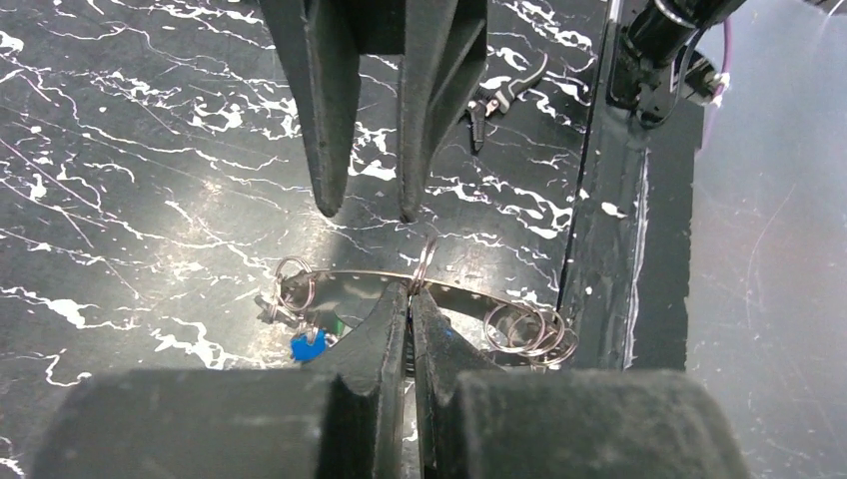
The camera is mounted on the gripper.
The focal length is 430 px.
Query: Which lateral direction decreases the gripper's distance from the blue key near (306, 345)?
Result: left
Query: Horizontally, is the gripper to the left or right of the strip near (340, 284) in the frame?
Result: right
